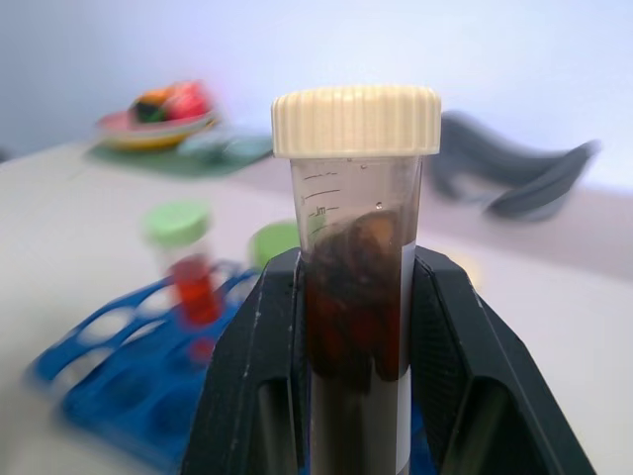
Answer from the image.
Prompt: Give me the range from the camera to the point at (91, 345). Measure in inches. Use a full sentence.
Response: Judging by eye, the point at (91, 345) is 9.0 inches from the camera.

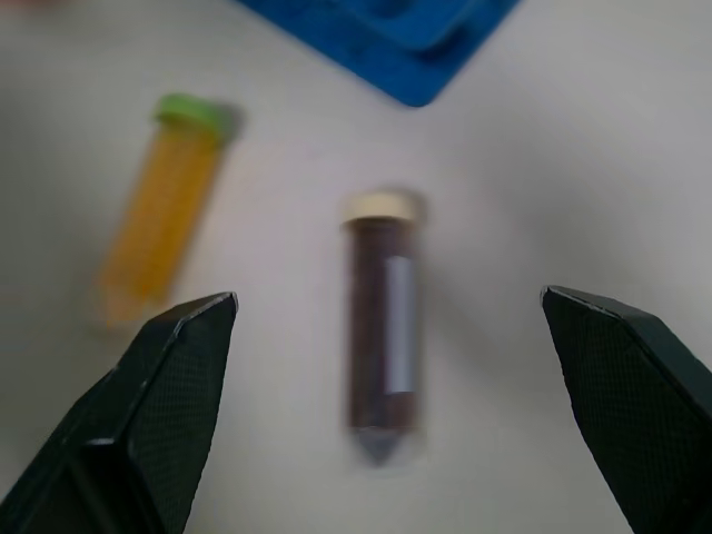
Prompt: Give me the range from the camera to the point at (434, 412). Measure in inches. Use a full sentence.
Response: Judging by eye, the point at (434, 412) is 7.5 inches from the camera.

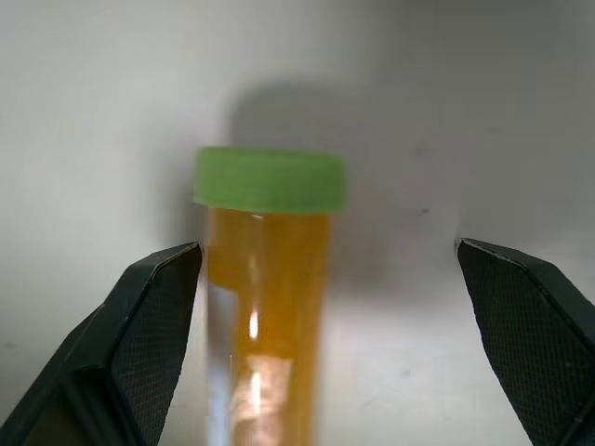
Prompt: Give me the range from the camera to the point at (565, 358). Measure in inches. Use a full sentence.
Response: Judging by eye, the point at (565, 358) is 2.4 inches from the camera.

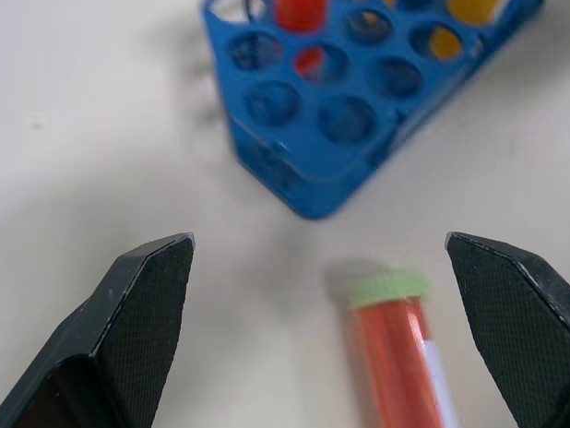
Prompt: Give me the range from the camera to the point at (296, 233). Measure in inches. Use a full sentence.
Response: Judging by eye, the point at (296, 233) is 7.4 inches from the camera.

